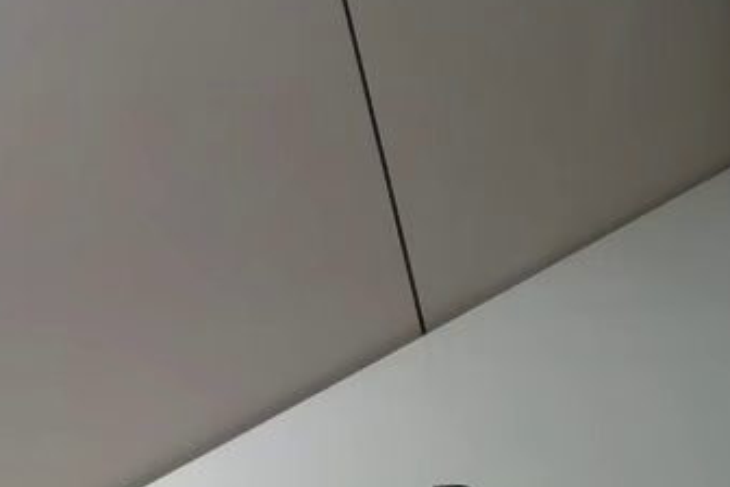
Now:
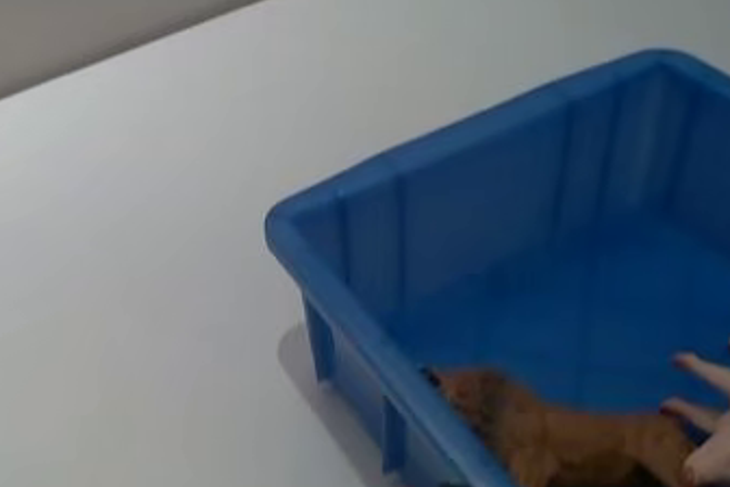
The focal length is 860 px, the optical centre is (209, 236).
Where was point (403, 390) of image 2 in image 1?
out of view
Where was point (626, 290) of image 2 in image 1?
out of view
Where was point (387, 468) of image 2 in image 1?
out of view
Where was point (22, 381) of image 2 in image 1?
out of view
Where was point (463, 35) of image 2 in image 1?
[385, 483]
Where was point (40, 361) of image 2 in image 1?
out of view
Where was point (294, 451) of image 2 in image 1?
out of view
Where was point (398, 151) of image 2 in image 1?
out of view
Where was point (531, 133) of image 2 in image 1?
out of view
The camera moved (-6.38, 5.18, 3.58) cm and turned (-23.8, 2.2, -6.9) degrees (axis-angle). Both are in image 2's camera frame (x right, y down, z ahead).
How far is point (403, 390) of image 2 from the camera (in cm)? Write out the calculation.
Match in image 1: out of view, so can't triangulate
Estimated depth: about 21.5 cm
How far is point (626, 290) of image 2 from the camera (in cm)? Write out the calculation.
Match in image 1: out of view, so can't triangulate
Estimated depth: about 31.2 cm
